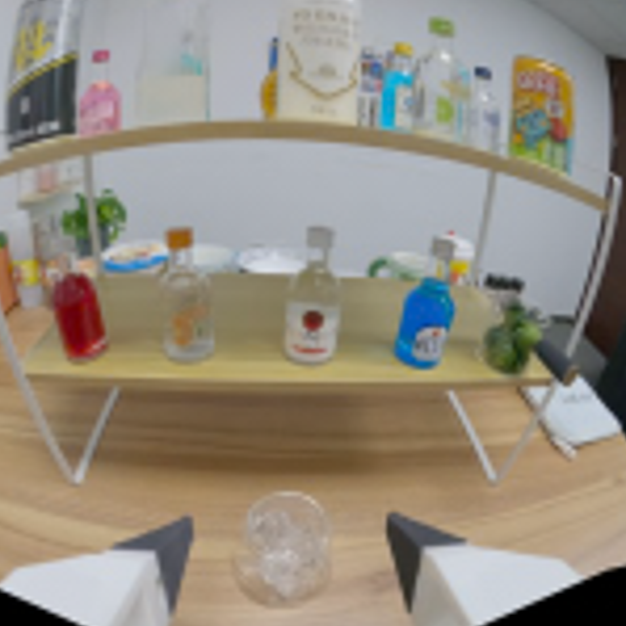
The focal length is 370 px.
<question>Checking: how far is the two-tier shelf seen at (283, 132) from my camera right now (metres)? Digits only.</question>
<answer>0.178</answer>
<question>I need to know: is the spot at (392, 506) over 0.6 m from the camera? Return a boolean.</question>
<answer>false</answer>
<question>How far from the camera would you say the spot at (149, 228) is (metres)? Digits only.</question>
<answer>1.959</answer>
